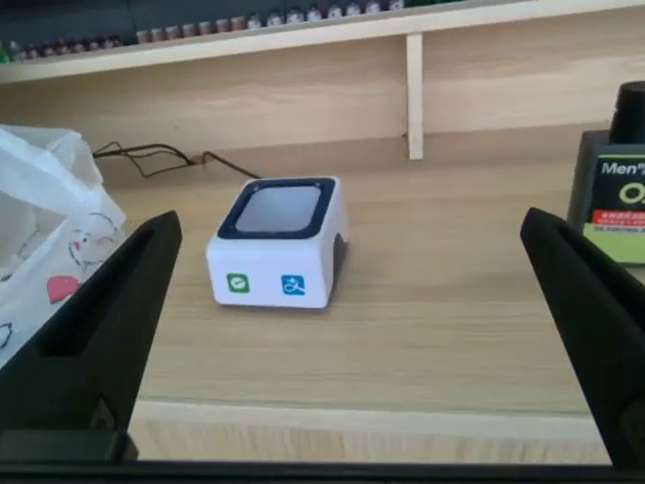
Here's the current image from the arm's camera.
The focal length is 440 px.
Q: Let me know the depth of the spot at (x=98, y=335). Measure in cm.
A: I'd say 7.9 centimeters.
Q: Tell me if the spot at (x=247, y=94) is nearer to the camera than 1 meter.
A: Yes.
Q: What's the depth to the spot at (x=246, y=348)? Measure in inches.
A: 12.8 inches.
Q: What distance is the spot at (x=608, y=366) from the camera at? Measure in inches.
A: About 3.2 inches from the camera.
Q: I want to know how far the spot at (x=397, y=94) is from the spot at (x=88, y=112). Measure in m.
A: Best guess: 0.515 meters.
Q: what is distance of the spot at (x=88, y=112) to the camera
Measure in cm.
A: Roughly 74.4 centimeters.
